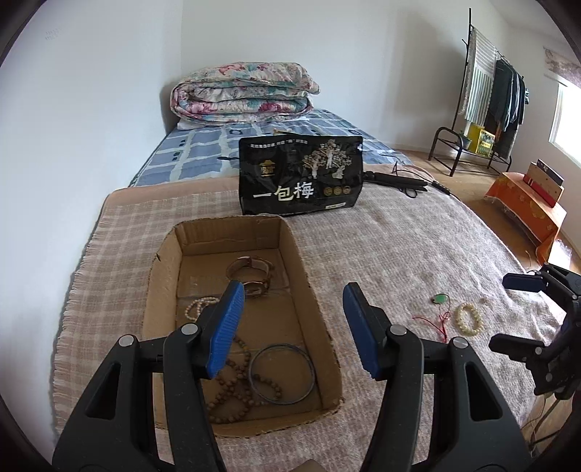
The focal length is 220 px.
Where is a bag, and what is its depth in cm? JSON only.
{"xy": [301, 178], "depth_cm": 38.9}
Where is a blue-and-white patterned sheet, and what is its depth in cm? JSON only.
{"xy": [203, 153], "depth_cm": 69.3}
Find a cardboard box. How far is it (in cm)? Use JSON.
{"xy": [309, 290], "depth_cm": 23.0}
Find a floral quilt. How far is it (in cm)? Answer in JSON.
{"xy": [239, 90], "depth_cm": 90.6}
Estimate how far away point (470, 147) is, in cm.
157.0
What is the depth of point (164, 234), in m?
0.355
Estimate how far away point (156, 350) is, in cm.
6.4
